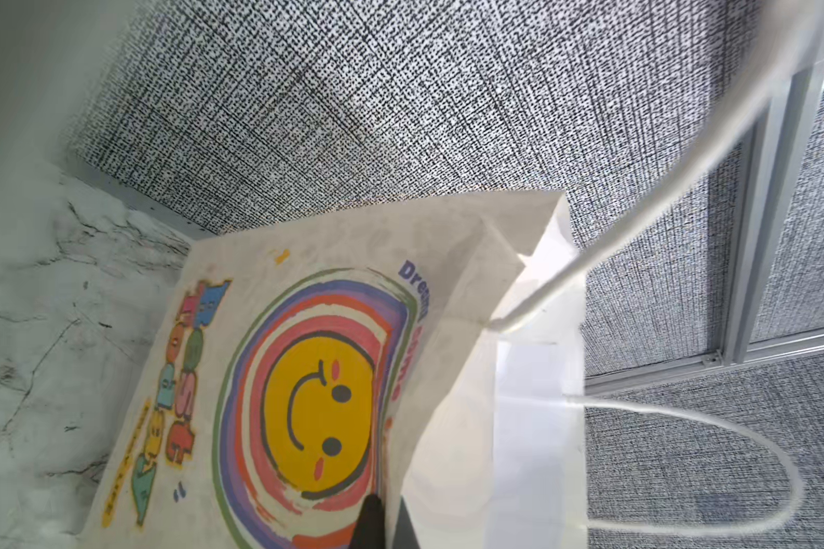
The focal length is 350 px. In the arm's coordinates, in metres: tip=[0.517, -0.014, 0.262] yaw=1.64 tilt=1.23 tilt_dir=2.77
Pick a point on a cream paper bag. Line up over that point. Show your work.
Cream paper bag: at (326, 317)
Going straight down, the gripper lands at: (204, 530)
Error right in the image ≈ 0.000 m
Error up in the image ≈ 0.070 m
Image right, in the arm's axes = (cos(yaw), sin(yaw)) = (cos(1.64), sin(1.64)) = (-0.069, 0.998)
Image up, in the arm's axes = (-sin(yaw), cos(yaw)) = (-0.998, -0.069)
Move = error right × image right + error up × image up = 0.000 × (-0.069, 0.998) + 0.070 × (-0.998, -0.069) = (-0.070, -0.005) m
New position = tip + move = (0.517, -0.014) + (-0.070, -0.005) = (0.447, -0.019) m
Length of the move = √((-0.070)² + (-0.005)²) = 0.070 m
Lined up before the move (within 0.02 m)? 0.070 ≥ 0.02, so no
